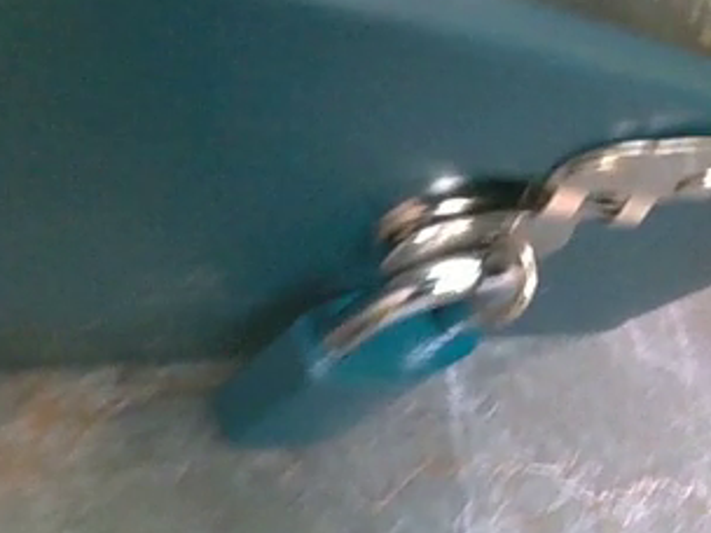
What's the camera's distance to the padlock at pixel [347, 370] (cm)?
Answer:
9.6 cm
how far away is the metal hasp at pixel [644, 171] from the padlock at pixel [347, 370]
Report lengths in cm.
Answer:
3.8 cm
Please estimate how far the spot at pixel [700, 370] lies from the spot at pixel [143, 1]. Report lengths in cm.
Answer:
16.7 cm
